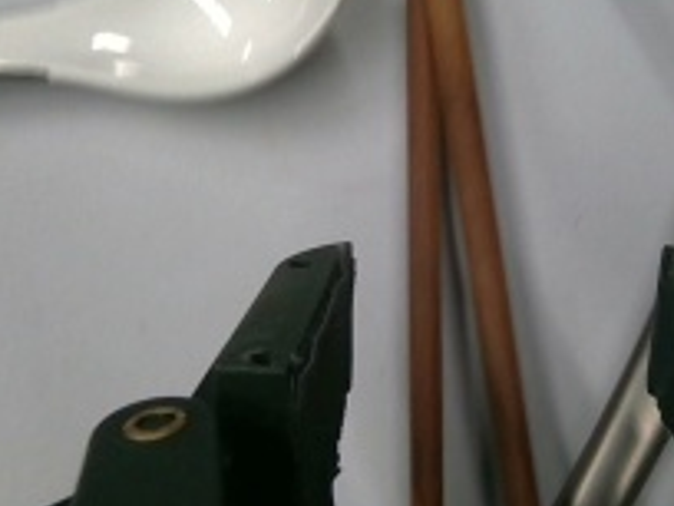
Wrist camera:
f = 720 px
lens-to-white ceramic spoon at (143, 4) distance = 160 mm.
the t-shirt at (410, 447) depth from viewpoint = No t-shirt visible.
